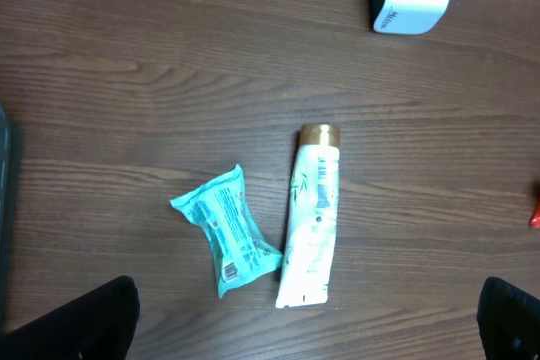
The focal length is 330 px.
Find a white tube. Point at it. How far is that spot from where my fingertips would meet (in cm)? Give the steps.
Where the fingertips would meet: at (299, 295), depth ~ 9.5 cm
White tube: at (307, 261), depth ~ 36.4 cm
Forward = object depth - fingertip depth = 36.4 - 9.5 = 26.9 cm
Right of the fingertips ~ 0.6 cm
Down from the fingertips ~ 5.7 cm
Distance = sqrt(forward**2 + right**2 + down**2) = sqrt(26.9**2 + 0.6**2 + 5.7**2) = 27.5 cm
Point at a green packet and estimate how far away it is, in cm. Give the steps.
Position in the image: (214, 206)
Opposite edges: (205, 184), (254, 279)
Size in pixels = sqrt((254 - 205)**2 + (279 - 184)**2) = 107 px
Physical size ~ 11.9 cm
Distance from the camera = focal length * physical size / size in pixels = 330 * 11.9 / 107 = 36.7 cm
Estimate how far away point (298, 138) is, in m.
0.41
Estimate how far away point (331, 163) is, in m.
0.37
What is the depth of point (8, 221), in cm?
33.4
